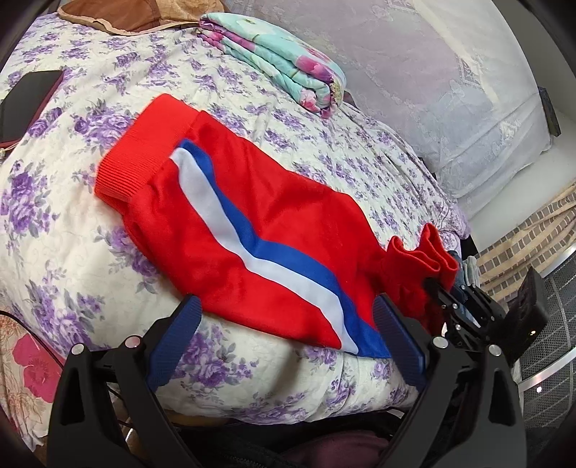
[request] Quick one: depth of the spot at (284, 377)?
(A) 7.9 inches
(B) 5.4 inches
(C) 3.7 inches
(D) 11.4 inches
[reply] B
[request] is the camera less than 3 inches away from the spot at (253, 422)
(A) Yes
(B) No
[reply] B
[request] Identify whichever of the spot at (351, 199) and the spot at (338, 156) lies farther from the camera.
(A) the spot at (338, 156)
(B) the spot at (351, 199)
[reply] A
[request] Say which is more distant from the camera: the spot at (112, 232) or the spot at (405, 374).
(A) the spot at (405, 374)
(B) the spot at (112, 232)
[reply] B
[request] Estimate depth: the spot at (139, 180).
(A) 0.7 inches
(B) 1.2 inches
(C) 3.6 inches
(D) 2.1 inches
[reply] C
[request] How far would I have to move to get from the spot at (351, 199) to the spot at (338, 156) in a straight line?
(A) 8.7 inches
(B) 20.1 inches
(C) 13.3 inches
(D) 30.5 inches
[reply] A
